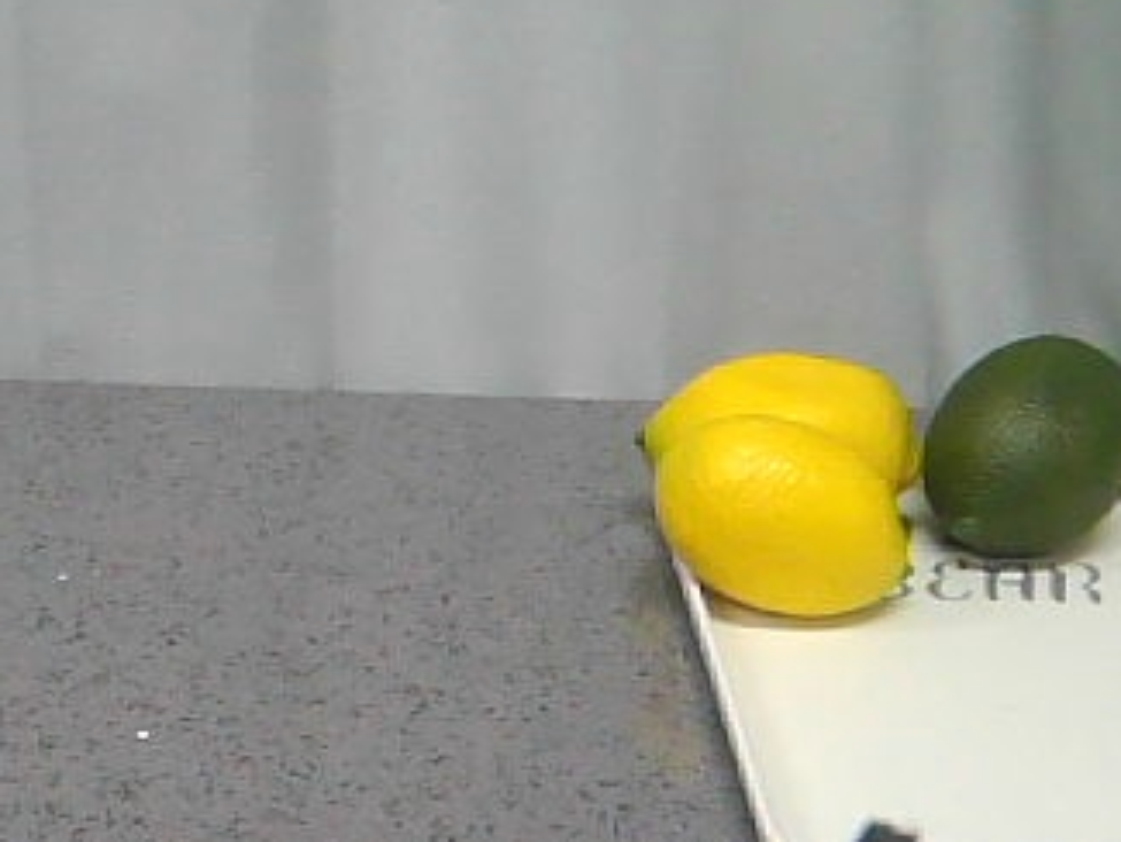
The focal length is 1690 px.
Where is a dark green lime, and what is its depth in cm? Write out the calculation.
Position in the image: (1036, 446)
Edges: (978, 553), (1083, 343)
Size in the image = √((1083 − 978)² + (553 − 343)²) = 235 px
Real size ≈ 7.8 cm
Distance = focal length × real size ÷ size in the image = 1690 × 7.8 ÷ 235 = 56.1 cm
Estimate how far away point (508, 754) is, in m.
0.475
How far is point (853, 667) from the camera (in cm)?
51.7
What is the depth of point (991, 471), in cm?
55.6
